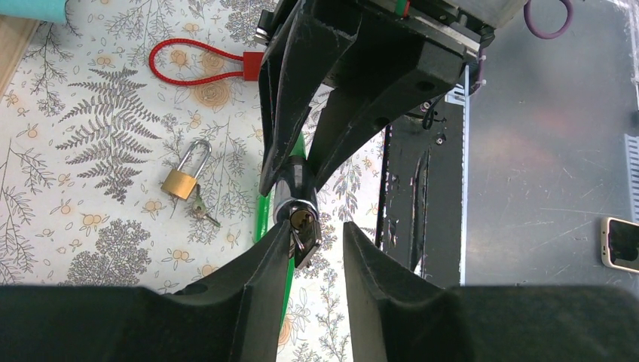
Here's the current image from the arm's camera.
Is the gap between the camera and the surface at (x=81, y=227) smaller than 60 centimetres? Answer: Yes
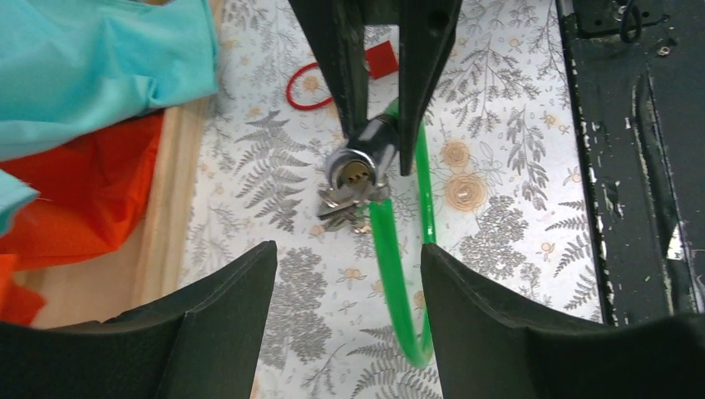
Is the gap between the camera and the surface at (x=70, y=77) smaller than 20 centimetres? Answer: No
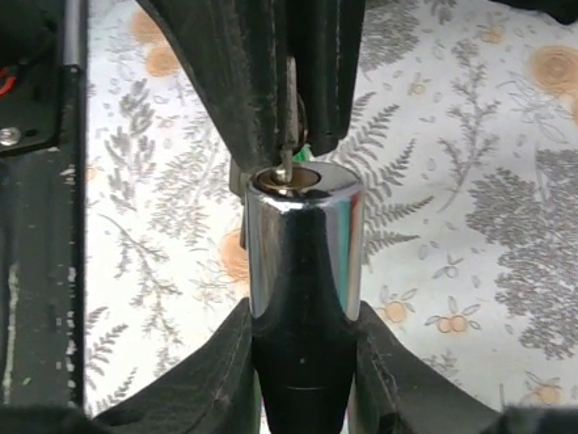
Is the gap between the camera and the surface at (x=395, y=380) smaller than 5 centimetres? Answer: No
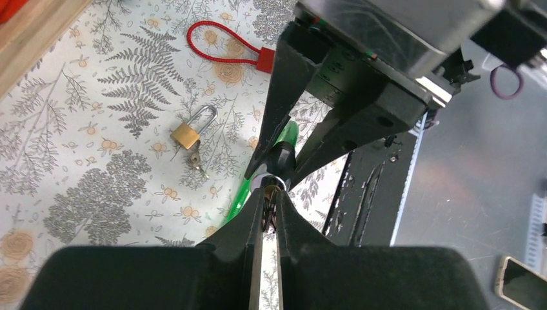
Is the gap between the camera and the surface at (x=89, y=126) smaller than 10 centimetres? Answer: No
